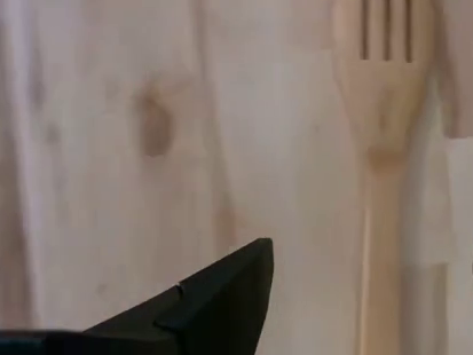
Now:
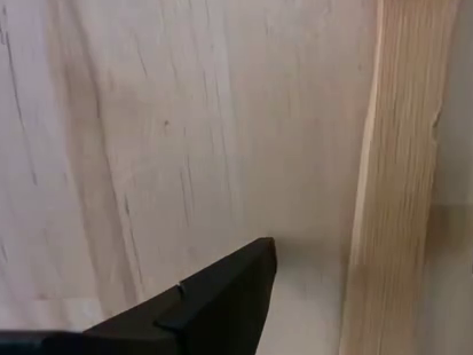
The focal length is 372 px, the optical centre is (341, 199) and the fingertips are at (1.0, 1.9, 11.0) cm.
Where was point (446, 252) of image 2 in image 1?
[411, 294]
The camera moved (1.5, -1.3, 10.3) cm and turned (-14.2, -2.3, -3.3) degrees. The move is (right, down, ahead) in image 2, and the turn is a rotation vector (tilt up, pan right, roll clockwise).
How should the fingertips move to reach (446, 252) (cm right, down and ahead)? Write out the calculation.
Same point in image 1: (411, 294)
Lens distortion: small
With the camera's turn undone = (411, 294) rotated by (14.2, 2.3, 3.3) degrees = (421, 204)
Disparity in y = 204 − 252 = -48 px
Pixels from centre = 204 − 199 = 5 px
Depth = (focal length × move down − pixels from centre × move ahead) ÷ disparity = (372 × (-1.3) − 5 × 10.3) ÷ (-48) = (-483.6 − 51.5) ÷ (-48) = -535.1 ÷ (-48) = 11.1 cm
Right of the camera = (x − centre x) × depth ÷ focal length = (446 − 341) × 11.1 ÷ 372 = 3.1 cm
Down from the camera = (y − centre y) × depth ÷ focal length = (252 − 199) × 11.1 ÷ 372 = 1.6 cm
From the fingertips = (right, down, depth) − fingertips = (3.1, 1.6, 11.1) − (1.0, 1.9, 11.0) = (2.1, -0.3, 0.1) cm
Would the fingertips close on that exact spot? maybe
